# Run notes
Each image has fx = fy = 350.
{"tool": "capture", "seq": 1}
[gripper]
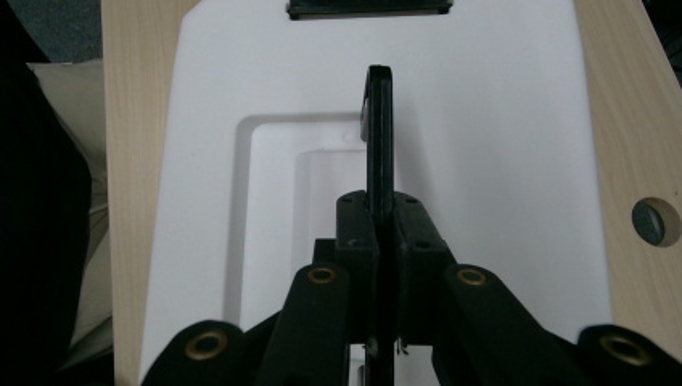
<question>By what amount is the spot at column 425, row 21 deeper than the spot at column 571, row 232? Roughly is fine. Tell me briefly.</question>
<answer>3 centimetres, approximately.</answer>
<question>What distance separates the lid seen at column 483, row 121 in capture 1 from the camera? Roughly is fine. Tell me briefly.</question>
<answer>Looks like 13 centimetres.</answer>
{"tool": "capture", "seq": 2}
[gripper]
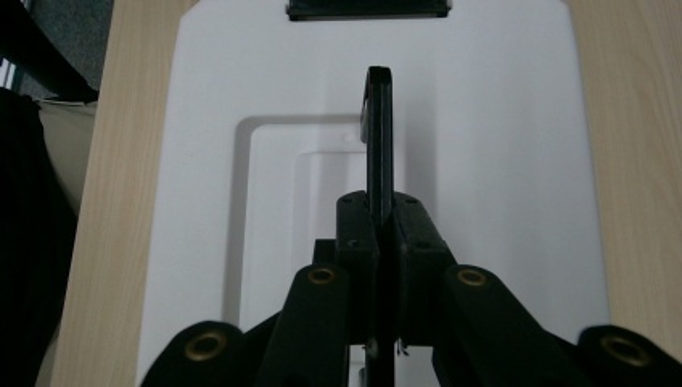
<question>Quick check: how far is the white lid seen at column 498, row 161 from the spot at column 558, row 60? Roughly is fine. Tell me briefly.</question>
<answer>Best guess: 4 centimetres.</answer>
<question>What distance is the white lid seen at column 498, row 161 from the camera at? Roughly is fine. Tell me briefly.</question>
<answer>Close to 12 centimetres.</answer>
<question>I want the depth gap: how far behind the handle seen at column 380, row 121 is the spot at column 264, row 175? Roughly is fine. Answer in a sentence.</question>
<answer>That's about 4 centimetres.</answer>
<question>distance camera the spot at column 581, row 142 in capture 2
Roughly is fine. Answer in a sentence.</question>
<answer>The camera is 12 centimetres from the spot at column 581, row 142 in capture 2.</answer>
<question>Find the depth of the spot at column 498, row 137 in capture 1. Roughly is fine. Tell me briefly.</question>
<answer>12 centimetres or so.</answer>
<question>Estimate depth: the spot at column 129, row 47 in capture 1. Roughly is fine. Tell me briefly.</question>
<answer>Somewhere near 37 centimetres.</answer>
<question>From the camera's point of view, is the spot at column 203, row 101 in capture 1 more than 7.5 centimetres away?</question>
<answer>Yes</answer>
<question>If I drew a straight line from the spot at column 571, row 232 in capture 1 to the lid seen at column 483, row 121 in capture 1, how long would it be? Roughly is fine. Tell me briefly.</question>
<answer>Around 5 centimetres.</answer>
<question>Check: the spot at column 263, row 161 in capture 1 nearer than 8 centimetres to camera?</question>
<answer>No</answer>
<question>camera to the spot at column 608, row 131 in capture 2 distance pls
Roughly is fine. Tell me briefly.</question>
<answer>Depth: 29 centimetres.</answer>
